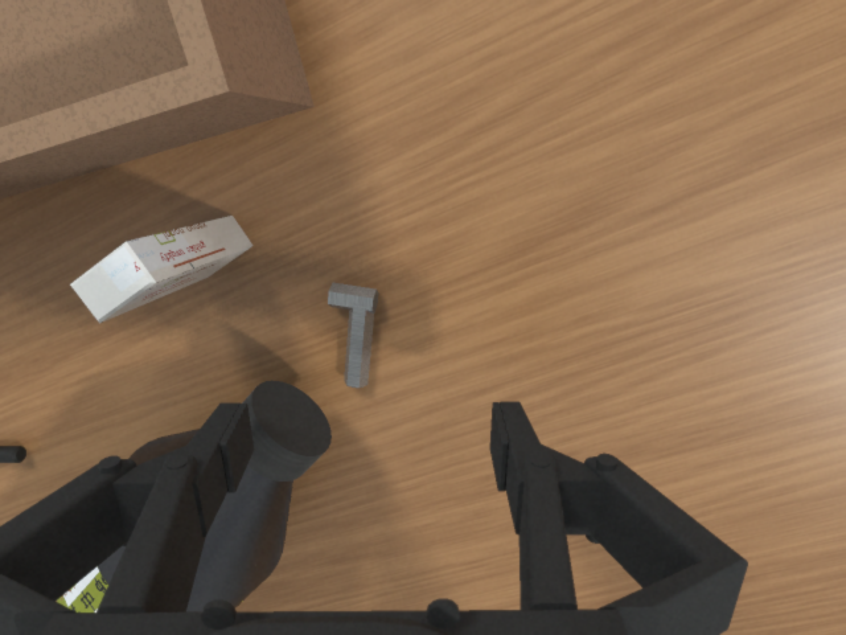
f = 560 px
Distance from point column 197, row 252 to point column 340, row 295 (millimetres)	47mm
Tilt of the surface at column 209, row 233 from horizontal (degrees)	90°
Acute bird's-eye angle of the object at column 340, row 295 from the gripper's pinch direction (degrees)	83°
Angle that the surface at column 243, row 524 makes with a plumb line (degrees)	46°
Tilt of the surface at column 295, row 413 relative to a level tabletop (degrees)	90°
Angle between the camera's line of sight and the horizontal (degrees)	71°
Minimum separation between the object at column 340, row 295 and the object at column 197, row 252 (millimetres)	31mm
